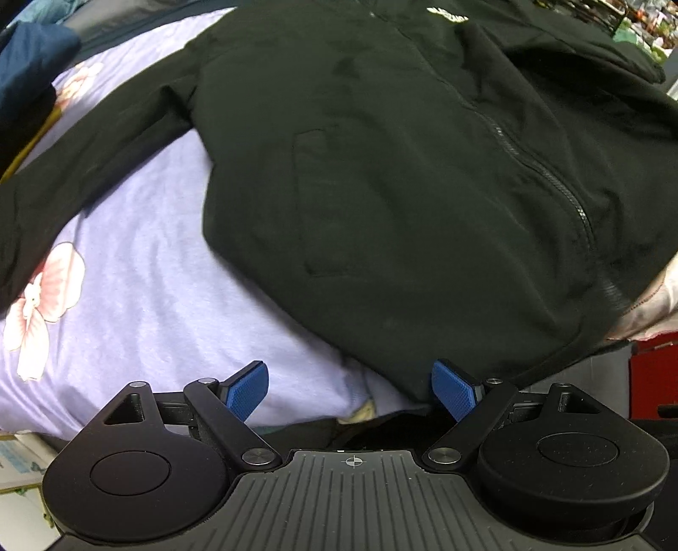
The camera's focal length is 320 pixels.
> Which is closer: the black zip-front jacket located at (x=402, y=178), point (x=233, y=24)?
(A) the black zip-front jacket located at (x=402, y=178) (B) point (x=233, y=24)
A
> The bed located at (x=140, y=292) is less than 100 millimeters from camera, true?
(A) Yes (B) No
B
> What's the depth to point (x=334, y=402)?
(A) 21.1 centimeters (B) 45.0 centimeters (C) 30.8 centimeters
A
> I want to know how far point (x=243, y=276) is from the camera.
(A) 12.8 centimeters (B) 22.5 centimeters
B
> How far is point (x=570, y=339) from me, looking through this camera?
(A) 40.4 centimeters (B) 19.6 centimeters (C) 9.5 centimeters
B
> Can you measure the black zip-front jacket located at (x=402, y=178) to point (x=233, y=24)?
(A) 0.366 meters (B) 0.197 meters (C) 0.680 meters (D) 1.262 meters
A
